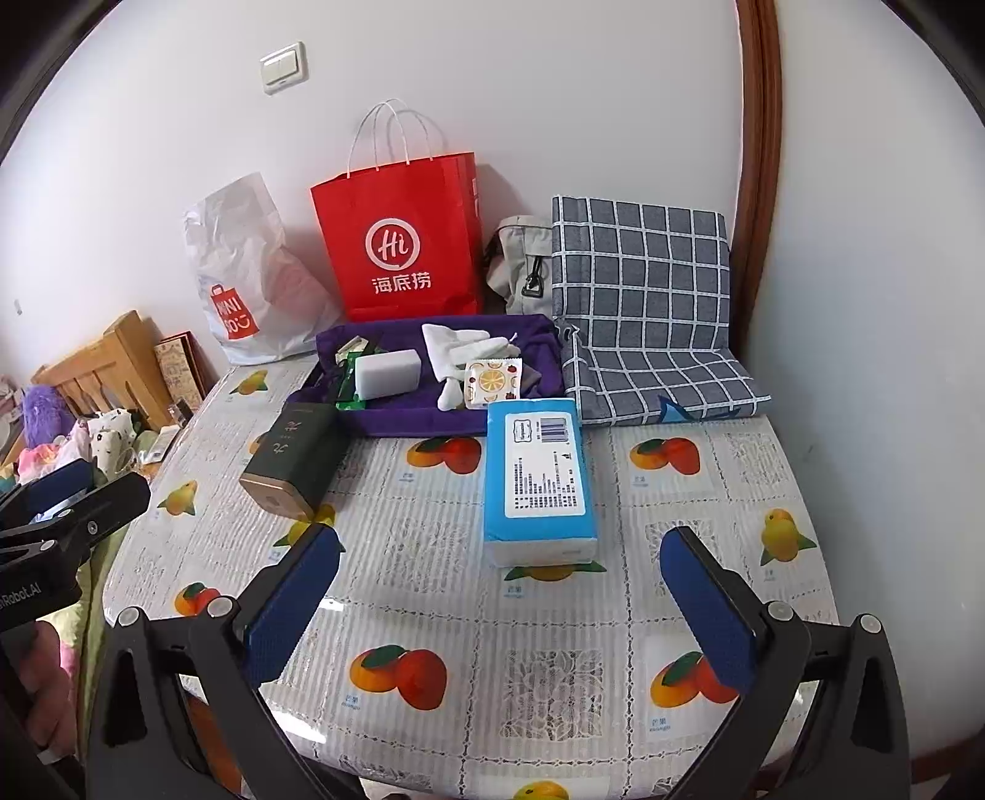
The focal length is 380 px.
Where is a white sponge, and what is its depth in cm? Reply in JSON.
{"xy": [381, 373], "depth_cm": 44.9}
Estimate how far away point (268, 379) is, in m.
0.550
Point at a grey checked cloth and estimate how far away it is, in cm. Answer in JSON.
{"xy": [641, 276], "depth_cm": 46.5}
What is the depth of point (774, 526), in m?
0.310
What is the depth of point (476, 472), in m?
0.399
